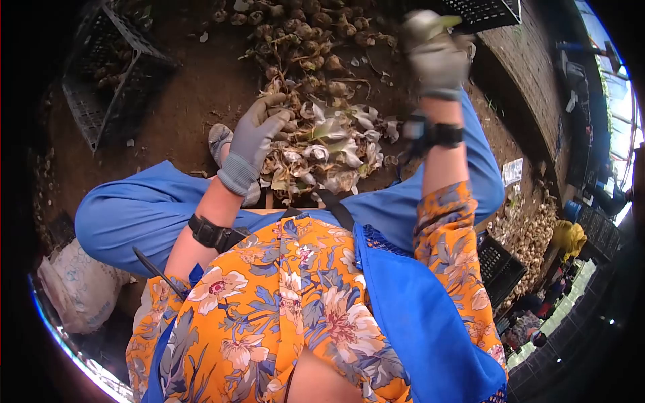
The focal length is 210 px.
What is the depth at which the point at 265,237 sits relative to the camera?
255mm

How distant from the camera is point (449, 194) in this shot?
27.3 centimetres

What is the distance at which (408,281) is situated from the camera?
0.18 metres

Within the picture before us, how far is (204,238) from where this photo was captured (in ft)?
0.81

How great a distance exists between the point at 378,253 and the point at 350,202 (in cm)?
22.3

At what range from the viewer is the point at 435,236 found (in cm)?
26.1

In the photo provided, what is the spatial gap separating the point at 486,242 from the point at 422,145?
1.01 meters

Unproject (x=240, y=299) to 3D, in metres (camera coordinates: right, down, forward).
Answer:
(-0.083, 0.092, 0.151)

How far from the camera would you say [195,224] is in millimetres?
248

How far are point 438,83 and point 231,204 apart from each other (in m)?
0.36

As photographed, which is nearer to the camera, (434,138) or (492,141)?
(434,138)

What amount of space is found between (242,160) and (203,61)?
1.518 feet

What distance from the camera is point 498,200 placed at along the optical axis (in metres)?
0.35

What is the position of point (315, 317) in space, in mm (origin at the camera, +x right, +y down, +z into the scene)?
(-17, 107, 157)

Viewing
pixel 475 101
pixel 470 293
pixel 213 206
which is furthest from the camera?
pixel 475 101

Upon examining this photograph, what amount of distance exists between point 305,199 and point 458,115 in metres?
0.47

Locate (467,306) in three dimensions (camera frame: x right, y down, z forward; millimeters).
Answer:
(142, 119, 163)

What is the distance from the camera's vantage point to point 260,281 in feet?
0.55

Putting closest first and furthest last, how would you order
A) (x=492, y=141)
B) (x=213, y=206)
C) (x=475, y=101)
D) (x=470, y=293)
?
(x=470, y=293) → (x=213, y=206) → (x=475, y=101) → (x=492, y=141)

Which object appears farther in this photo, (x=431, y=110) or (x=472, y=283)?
(x=431, y=110)

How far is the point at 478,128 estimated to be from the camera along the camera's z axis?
1.298 ft

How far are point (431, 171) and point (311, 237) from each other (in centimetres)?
20.7

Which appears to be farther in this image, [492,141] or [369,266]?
[492,141]
